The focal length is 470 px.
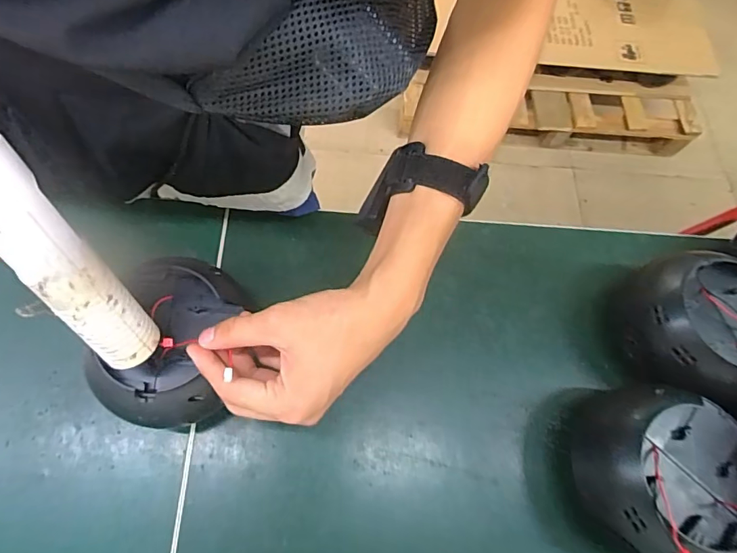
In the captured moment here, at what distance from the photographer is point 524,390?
45.7 centimetres

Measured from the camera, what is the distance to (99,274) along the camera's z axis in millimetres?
266

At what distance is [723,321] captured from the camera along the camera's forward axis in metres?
0.415

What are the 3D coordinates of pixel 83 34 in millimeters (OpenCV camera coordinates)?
(-128, -109, 200)

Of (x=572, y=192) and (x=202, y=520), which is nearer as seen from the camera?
(x=202, y=520)

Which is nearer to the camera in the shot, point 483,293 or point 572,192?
point 483,293

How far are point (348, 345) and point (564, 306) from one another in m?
0.285

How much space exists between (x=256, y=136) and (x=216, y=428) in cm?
24.7

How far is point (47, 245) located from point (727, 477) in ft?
1.558

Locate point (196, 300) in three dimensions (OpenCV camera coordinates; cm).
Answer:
(-13.7, 1.9, 37.1)

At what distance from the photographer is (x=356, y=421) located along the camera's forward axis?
1.402 ft

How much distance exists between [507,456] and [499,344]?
9.8cm

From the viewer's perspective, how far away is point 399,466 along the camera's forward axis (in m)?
0.417

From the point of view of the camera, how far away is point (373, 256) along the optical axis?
1.029 ft

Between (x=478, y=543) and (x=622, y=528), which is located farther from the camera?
(x=478, y=543)

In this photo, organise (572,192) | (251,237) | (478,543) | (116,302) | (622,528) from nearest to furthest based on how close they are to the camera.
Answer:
(116,302), (622,528), (478,543), (251,237), (572,192)

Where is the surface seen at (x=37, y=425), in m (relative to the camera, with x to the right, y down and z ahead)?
(-0.278, 0.124, 0.389)

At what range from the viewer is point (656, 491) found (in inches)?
13.63

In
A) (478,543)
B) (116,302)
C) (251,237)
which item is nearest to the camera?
(116,302)

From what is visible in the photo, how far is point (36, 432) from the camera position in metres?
0.387

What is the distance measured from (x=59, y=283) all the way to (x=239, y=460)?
0.222m

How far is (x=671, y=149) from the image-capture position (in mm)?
1488

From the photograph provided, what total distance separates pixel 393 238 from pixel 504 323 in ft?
0.723
